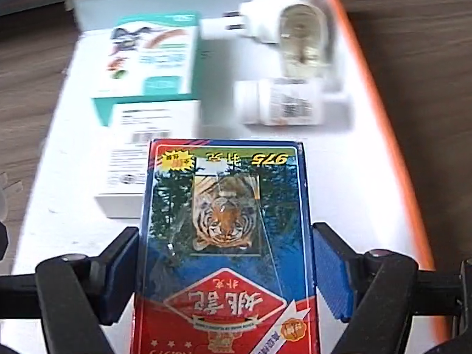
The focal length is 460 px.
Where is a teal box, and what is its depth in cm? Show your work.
Location: (151, 64)
Edges: (102, 69), (196, 69)
Span in pixels = 196 - 102 = 94 px
Physical span: about 6.9 cm
Depth = focal length * physical span / span in pixels = 460 * 6.9 / 94 = 33.8 cm
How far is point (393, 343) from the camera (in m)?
0.061
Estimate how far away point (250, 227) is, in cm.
13.6
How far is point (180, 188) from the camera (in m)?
0.144
